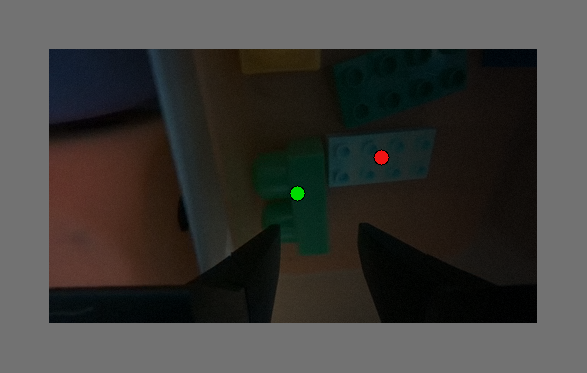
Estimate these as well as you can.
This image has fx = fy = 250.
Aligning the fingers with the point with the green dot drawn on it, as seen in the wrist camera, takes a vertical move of 7 millimetres up.
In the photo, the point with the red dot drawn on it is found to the right of the gripper.
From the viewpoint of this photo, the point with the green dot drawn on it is 133 millimetres away.
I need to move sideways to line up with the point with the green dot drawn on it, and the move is 9 millimetres left.
